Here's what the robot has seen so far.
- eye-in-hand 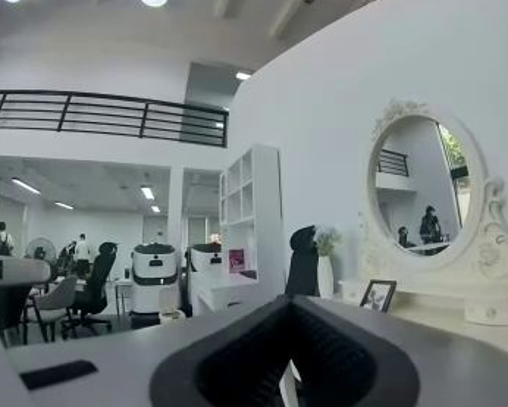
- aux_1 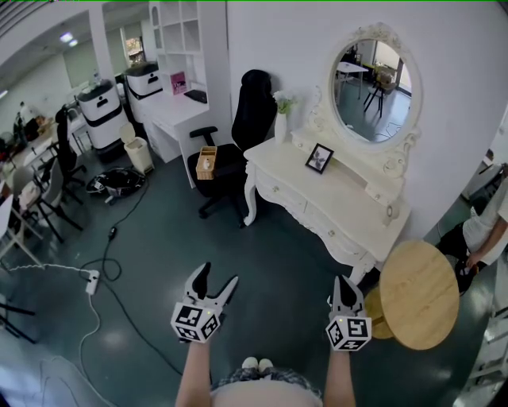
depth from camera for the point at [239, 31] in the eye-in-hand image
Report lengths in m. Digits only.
4.91
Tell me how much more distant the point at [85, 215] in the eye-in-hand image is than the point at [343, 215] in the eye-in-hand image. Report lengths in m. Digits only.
3.94
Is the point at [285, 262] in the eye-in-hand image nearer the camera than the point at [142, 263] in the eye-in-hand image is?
yes
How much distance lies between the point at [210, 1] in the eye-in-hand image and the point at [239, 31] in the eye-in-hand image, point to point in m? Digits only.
1.10
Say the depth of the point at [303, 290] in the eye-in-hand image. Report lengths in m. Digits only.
1.31
